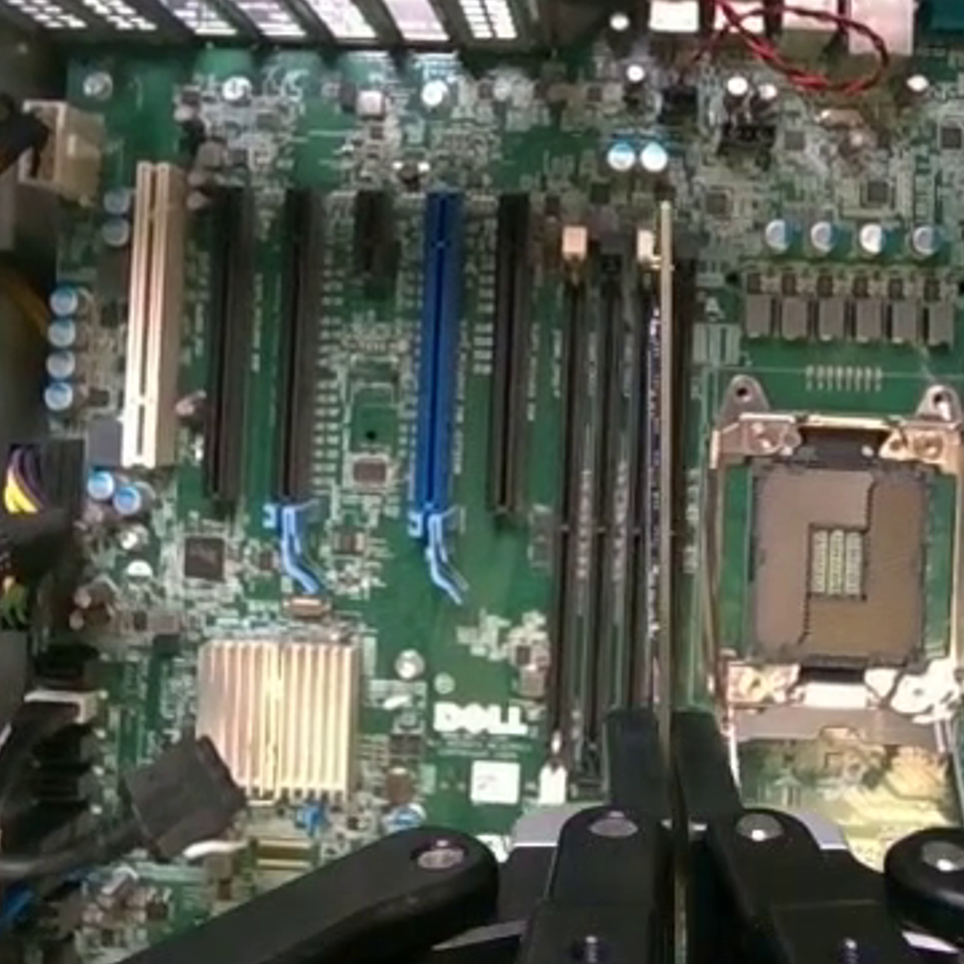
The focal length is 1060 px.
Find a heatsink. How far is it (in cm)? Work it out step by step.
Pixel: (279, 700)
Edge pixels: (277, 641), (277, 799)
Apparent size = 799 - 641 = 158 px
Actual size ≈ 4.5 cm
Depth = focal length · actual size / apparent size = 1060 · 4.5 / 158 = 30.2 cm
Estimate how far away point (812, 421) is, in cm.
30.1
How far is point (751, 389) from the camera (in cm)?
30.3
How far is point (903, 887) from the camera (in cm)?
9.1
